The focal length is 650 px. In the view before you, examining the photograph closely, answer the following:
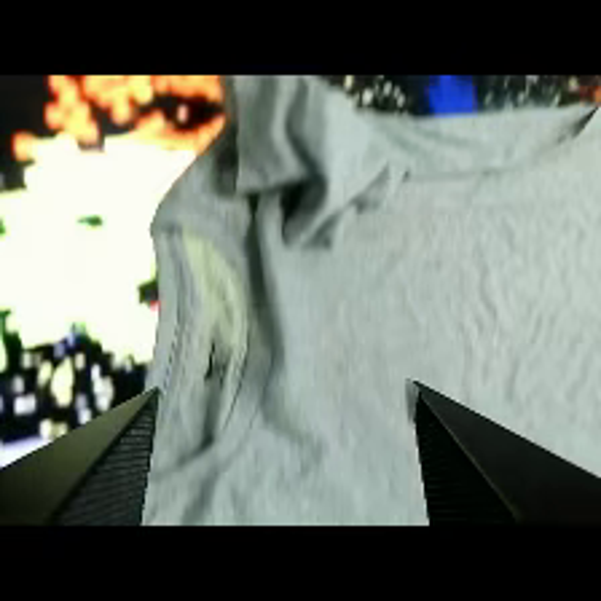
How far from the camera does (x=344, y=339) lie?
1.396 ft

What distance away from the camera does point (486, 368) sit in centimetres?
48.8

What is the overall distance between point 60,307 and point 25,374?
3.9cm

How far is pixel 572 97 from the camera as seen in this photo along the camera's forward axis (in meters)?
0.524

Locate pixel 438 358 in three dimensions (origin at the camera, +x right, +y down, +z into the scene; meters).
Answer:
(0.114, 0.034, 0.464)

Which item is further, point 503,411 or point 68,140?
point 503,411

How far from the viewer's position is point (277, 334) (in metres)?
0.395

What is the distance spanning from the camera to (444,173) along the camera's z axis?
461mm

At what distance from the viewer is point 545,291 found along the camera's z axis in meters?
0.522

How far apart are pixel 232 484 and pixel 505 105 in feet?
1.127

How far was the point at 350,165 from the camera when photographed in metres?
0.391

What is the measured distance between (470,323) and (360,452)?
0.130 metres

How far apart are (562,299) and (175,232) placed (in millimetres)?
334

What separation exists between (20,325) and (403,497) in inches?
11.00

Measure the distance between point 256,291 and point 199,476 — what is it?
114 millimetres

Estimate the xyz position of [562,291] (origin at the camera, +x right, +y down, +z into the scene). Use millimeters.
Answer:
(231, -16, 527)

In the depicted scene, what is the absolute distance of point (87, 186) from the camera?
34.3 cm

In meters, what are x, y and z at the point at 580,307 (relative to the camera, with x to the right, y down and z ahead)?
(0.251, -0.003, 0.537)

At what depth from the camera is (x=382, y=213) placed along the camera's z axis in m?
0.438
